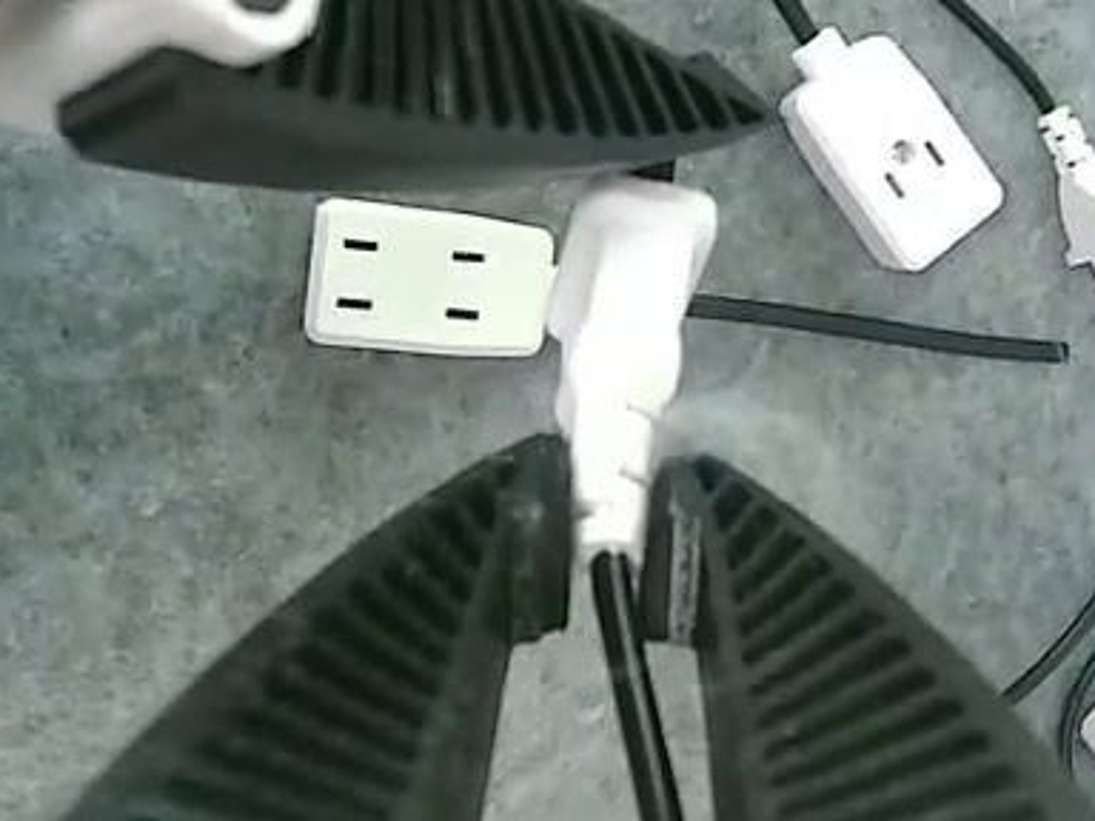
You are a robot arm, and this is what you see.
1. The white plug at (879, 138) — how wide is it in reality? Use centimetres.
3.2 centimeters
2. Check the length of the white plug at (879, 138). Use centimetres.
5.7 centimeters
